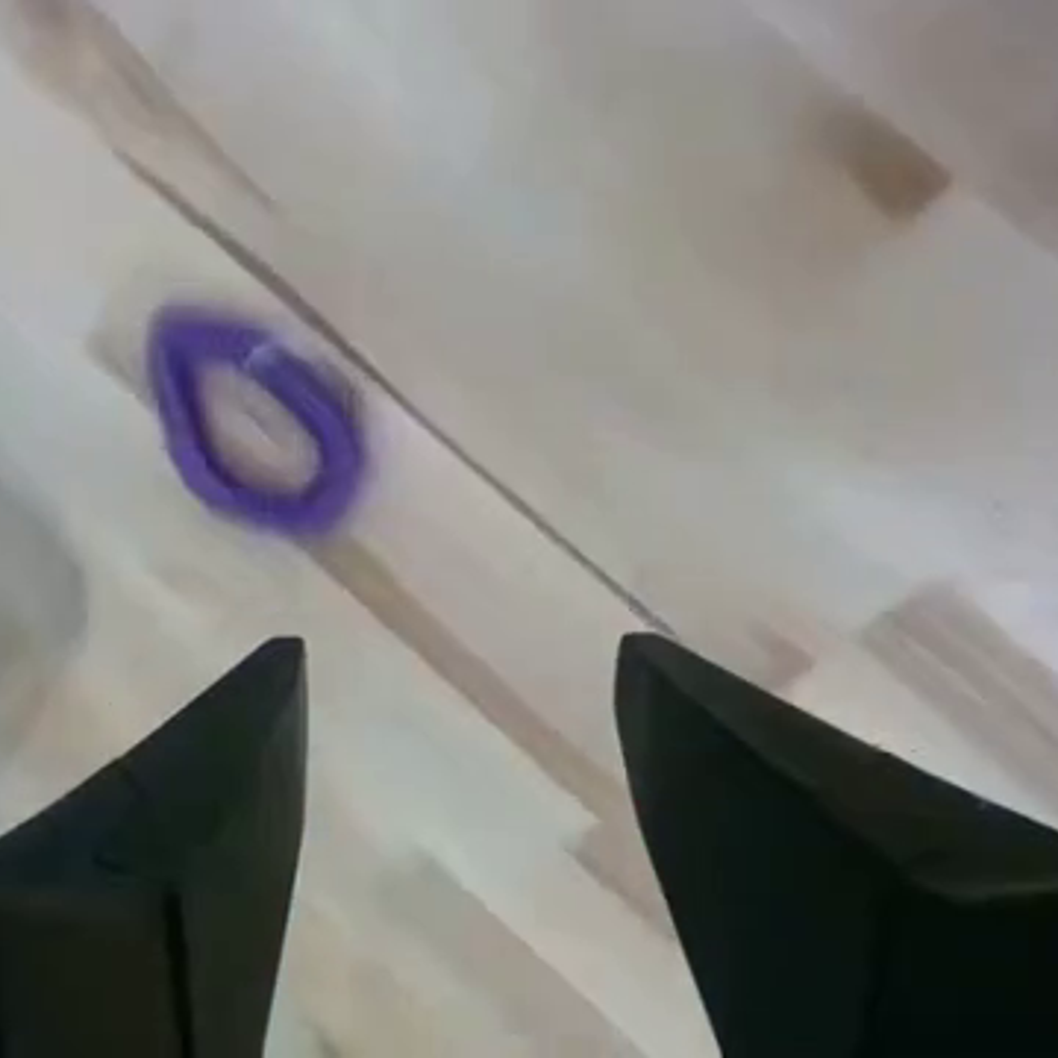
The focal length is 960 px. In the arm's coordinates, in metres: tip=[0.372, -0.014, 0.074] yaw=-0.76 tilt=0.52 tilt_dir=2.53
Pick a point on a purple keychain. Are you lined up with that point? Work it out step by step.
Purple keychain: pixel (251, 418)
Going straight down, the gripper lands at: (664, 477)
Gap right in the picture ≈ -0.088 m
Gap up in the picture ≈ -0.002 m
Picture right, in the arm's axes = (cos(yaw), sin(yaw)) = (cos(-0.76), sin(-0.76)) = (0.725, -0.689)
Picture up, in the arm's axes = (-sin(yaw), cos(yaw)) = (0.689, 0.725)
Move = gap right × picture right + gap up × picture up = -0.088 × (0.725, -0.689) + (-0.002) × (0.689, 0.725) = (-0.065, 0.059) m
New position = tip + move = (0.372, -0.014) + (-0.065, 0.059) = (0.307, 0.045) m
Length of the move = √((-0.065)² + 0.059²) = 0.088 m
Lined up (within 0.02 m)? 0.088 ≥ 0.02, so no
